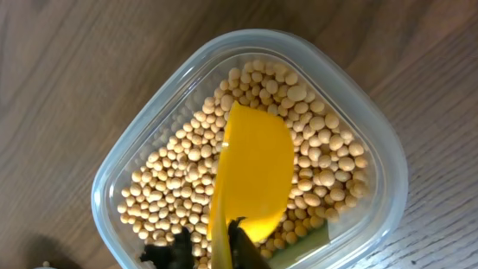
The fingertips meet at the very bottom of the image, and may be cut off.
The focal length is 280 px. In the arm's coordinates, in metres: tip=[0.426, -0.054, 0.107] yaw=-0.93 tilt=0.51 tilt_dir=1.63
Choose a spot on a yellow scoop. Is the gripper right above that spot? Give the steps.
Yellow scoop: at (254, 169)
Where the gripper would land: (272, 179)
Gap right in the image ≈ 0.007 m (measured parallel to the ground, though from here the point appears left of the landing spot)
Gap up in the image ≈ 0.023 m
Image right, in the arm's axes = (cos(yaw), sin(yaw)) = (cos(-0.93), sin(-0.93)) = (0.598, -0.802)
Image up, in the arm's axes = (-sin(yaw), cos(yaw)) = (0.802, 0.598)
Move = gap right × image right + gap up × image up = 0.007 × (0.598, -0.802) + 0.023 × (0.802, 0.598) = (0.023, 0.008) m
Goal = tip + move = (0.426, -0.054) + (0.023, 0.008) = (0.449, -0.046) m
Distance to move = √(0.023² + 0.008²) = 0.024 m
Lined up (within 0.02 m)? 0.024 ≥ 0.02, so no
